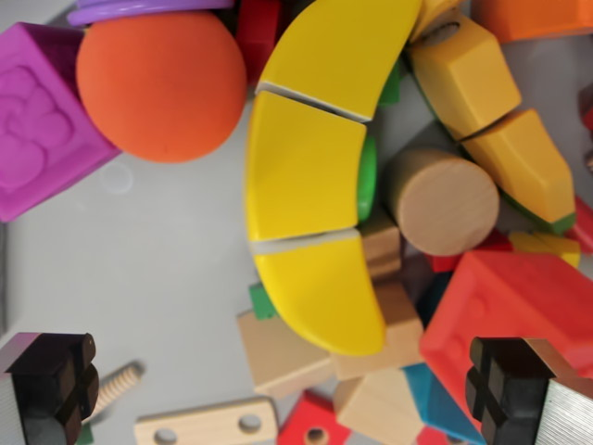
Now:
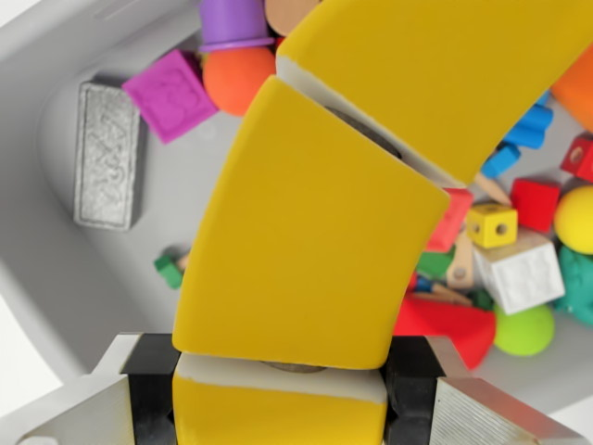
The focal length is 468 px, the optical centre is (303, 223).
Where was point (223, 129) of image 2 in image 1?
[148, 176]
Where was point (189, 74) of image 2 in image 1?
[48, 75]
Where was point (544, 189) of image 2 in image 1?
out of view
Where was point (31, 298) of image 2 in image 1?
out of view
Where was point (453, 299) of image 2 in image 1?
out of view
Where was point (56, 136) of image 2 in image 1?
out of view
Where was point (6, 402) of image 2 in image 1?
out of view
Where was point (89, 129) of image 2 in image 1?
out of view
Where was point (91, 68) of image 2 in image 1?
out of view
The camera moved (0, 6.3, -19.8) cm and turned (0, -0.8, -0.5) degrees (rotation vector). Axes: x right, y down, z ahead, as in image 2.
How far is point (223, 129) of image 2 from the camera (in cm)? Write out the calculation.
In image 1: (148, 176)
Lens distortion: small
Without the rotation = (148, 176) rotated by (0, 0.8, 0.5) degrees = (156, 175)
Disparity in x = 156 - 223 = -67 px
Pixels from centre = 156 - 303 = -147 px
Depth = (focal length * move right - pixels from centre * move ahead) / disparity = (468 * 0 - (-147) * (-19.8)) / (-67) = (0 - 2910.6) / (-67) = -2910.6 / (-67) = 43.4 cm
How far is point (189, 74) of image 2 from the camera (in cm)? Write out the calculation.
In image 1: (48, 75)
Lens distortion: small
Without the rotation = (48, 75) rotated by (0, 0.8, 0.5) degrees = (58, 74)
Disparity in x = 58 - 189 = -131 px
Pixels from centre = 58 - 303 = -245 px
Depth = (focal length * move right - pixels from centre * move ahead) / disparity = (468 * 0 - (-245) * (-19.8)) / (-131) = (0 - 4851) / (-131) = -4851 / (-131) = 37.0 cm
